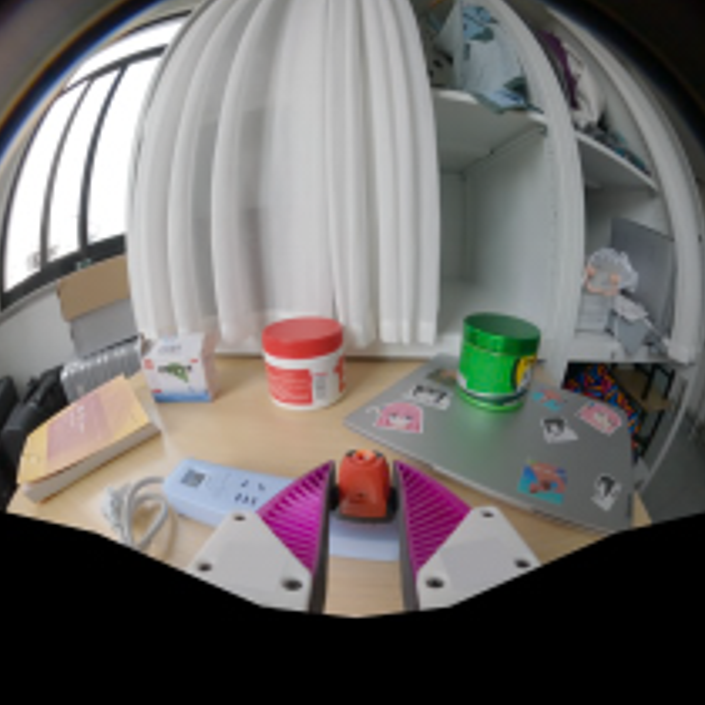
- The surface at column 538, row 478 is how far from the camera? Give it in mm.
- 195 millimetres
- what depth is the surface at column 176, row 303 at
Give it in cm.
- 37.2 centimetres
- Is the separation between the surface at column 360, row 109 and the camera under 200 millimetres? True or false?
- false
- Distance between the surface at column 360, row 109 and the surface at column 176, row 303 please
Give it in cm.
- 37.4 centimetres
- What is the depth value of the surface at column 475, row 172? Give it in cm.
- 73.6 centimetres
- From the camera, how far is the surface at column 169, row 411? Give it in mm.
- 331 millimetres
